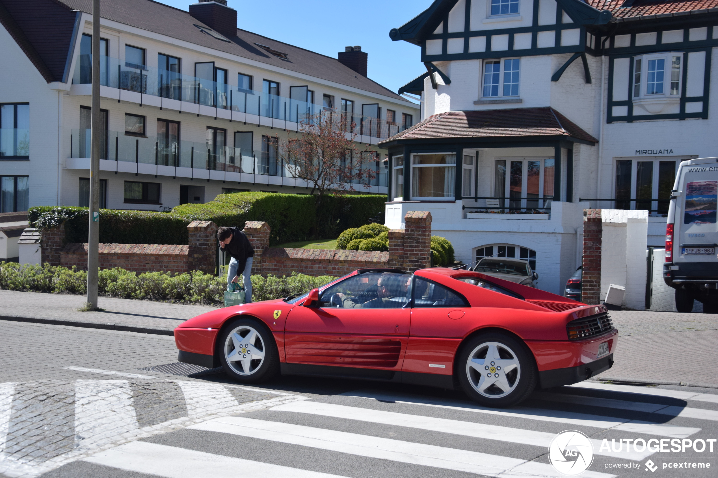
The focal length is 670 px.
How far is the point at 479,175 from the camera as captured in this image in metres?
24.2

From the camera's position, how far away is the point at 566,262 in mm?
21891

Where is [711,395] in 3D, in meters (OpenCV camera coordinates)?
(3.82, 1.69, 7.30)

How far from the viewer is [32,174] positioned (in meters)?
27.2

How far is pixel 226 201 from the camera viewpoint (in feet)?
78.0

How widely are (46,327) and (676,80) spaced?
67.1ft

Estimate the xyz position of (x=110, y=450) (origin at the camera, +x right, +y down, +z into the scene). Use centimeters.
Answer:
(-183, 156, 496)

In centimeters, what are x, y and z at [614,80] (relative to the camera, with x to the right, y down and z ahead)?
(884, -548, 2328)

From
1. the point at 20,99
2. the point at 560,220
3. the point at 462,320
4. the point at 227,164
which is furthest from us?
the point at 227,164

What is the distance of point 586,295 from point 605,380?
659cm

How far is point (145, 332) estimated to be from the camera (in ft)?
37.0

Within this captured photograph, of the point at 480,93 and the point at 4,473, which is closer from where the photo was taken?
the point at 4,473

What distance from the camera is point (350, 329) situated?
694 cm

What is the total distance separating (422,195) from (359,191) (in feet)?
55.0

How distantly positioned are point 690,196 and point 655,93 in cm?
1024

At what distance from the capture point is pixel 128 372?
7.68 metres

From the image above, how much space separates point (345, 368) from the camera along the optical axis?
6.95m

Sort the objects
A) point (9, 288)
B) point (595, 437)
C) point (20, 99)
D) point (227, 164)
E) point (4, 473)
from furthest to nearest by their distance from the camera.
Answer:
point (227, 164), point (20, 99), point (9, 288), point (595, 437), point (4, 473)

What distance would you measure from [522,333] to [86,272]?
13.7m

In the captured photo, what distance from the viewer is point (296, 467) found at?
4.68 meters

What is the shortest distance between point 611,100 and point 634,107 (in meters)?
0.80

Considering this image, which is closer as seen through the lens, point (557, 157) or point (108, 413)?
point (108, 413)

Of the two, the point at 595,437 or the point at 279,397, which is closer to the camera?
the point at 595,437
